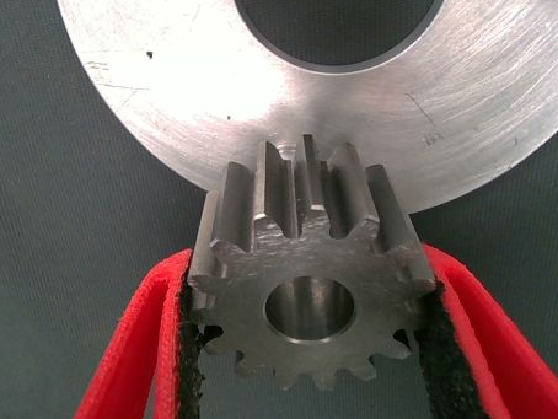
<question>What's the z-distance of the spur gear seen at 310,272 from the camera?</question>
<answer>7.7 cm</answer>
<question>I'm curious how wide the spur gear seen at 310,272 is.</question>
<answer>3.9 cm</answer>
